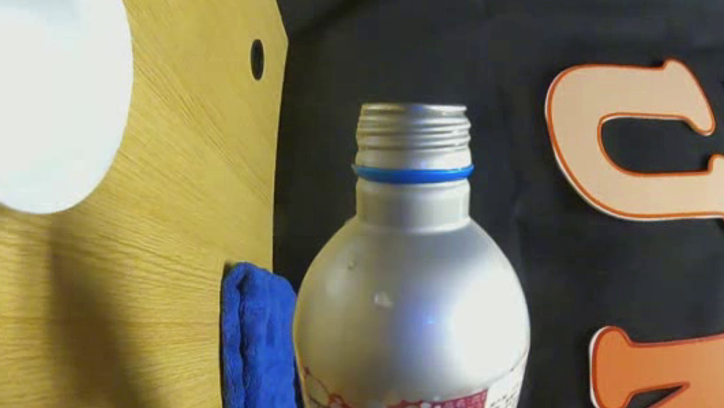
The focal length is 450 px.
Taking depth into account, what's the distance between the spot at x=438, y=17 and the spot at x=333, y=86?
approx 20.7 centimeters

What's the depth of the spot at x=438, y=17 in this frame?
61.4 centimeters from the camera.

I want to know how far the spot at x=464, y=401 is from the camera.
Around 8.5 centimeters.

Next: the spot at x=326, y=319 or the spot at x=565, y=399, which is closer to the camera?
Pretty sure it's the spot at x=326, y=319.

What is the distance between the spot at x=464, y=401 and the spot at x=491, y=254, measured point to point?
That's roughly 3.9 centimeters.

